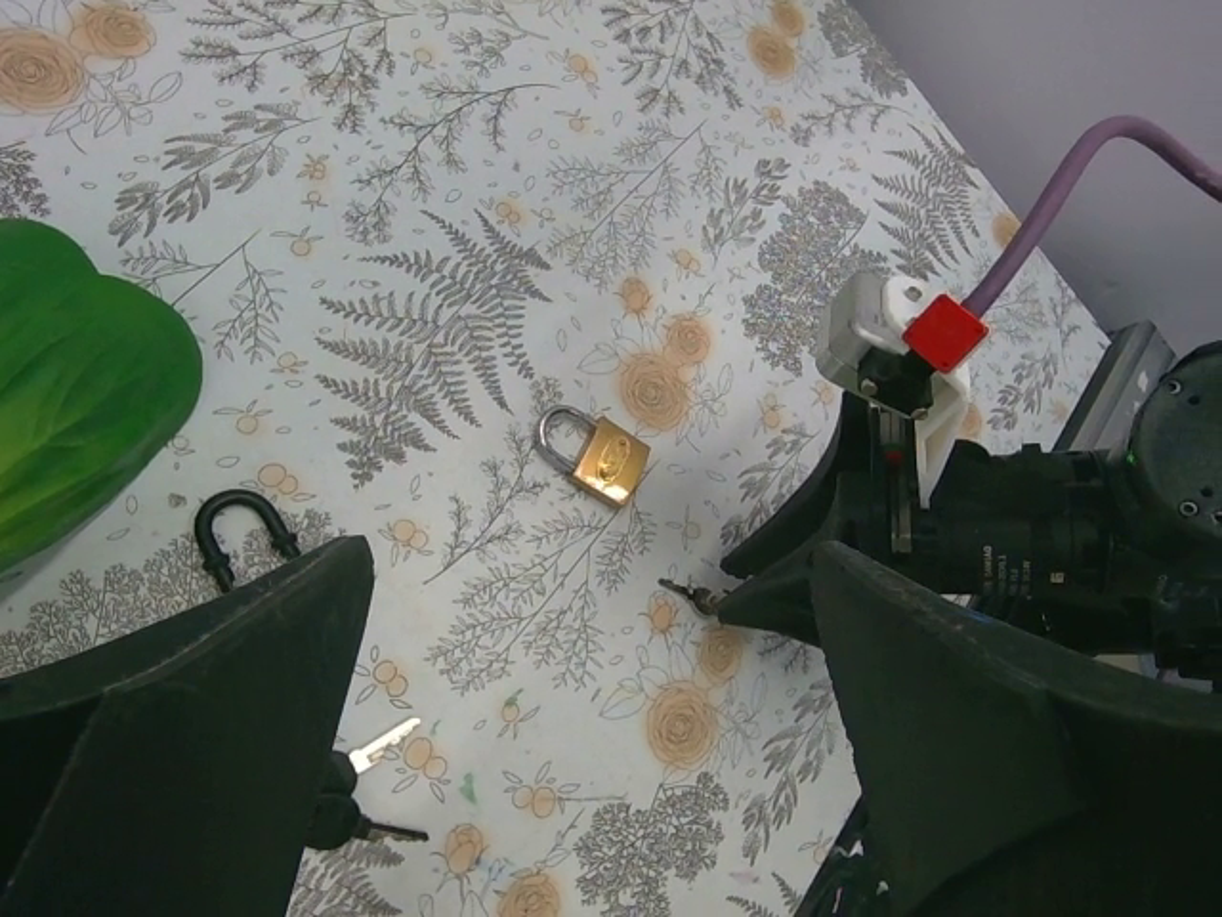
The horizontal direction the small silver key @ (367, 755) must move in the image to reach the brass padlock is right.
The answer for where the brass padlock is vertically in the image relative to the small silver key is up.
